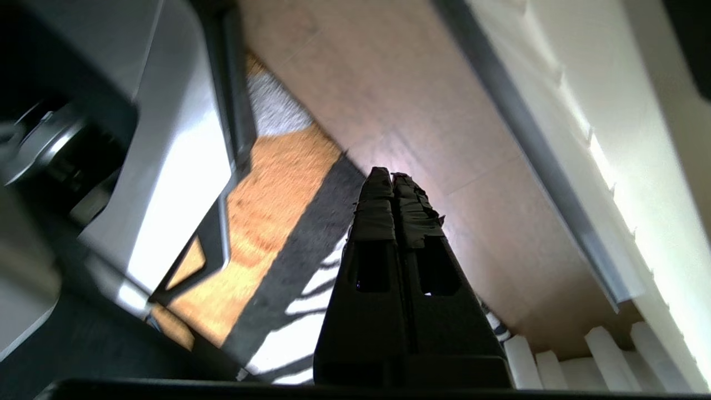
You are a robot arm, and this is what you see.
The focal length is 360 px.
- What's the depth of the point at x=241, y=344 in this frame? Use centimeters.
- Roughly 80.0 cm from the viewpoint.
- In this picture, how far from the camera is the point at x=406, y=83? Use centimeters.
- 50.2 cm or so.
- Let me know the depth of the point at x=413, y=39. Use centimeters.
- Roughly 46.6 cm.
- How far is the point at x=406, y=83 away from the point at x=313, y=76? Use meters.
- It's about 0.133 m.
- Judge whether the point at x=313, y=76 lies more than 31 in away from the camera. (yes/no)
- no
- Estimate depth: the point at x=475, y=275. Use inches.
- Depth: 27.3 in.
